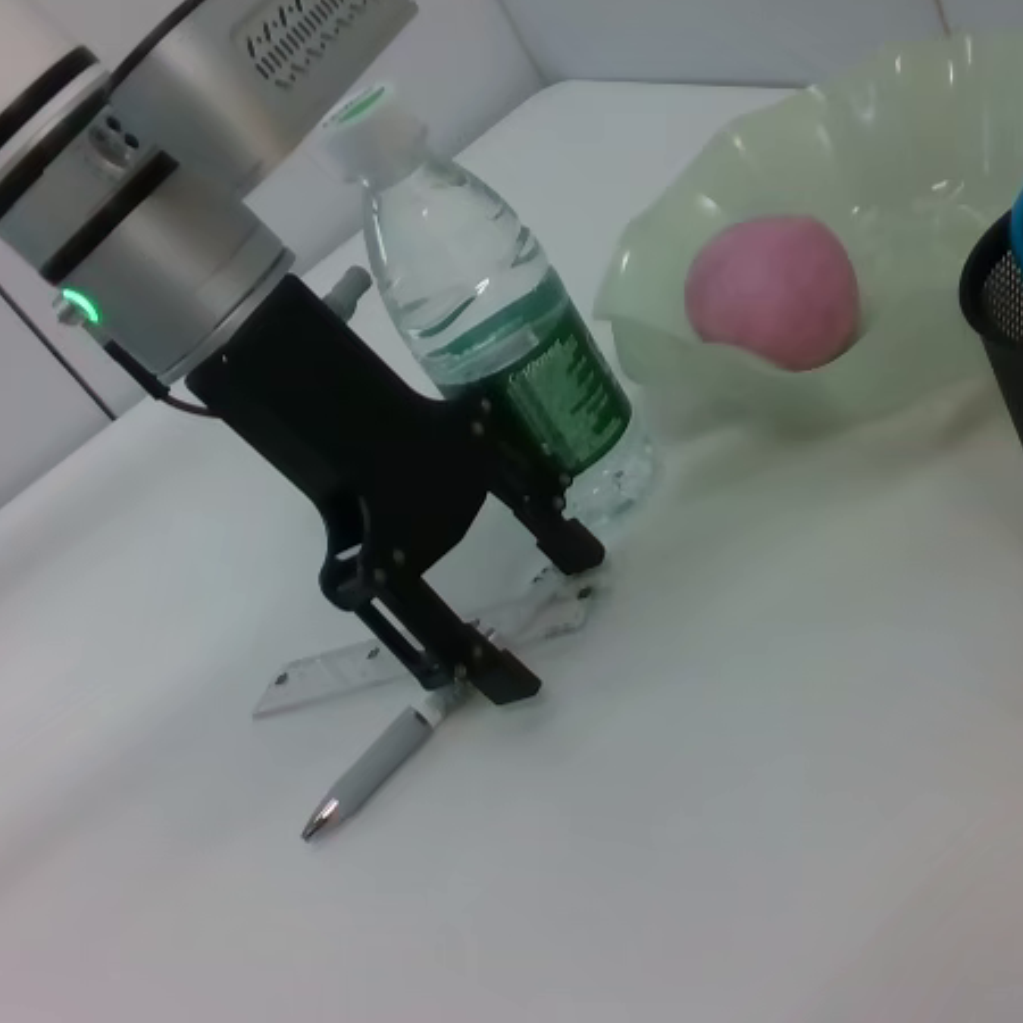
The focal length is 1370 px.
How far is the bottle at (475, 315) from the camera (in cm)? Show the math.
Physical size ≈ 5.7 cm
Edges: (415, 356), (549, 266)
Size in the image = sqrt((549 - 415)^2 + (356 - 266)^2) = 161 px
Distance = focal length * physical size / size in the image = 1370 * 5.7 / 161 = 48.5 cm
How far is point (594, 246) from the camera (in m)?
0.719
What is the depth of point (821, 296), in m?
0.501
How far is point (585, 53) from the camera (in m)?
0.893
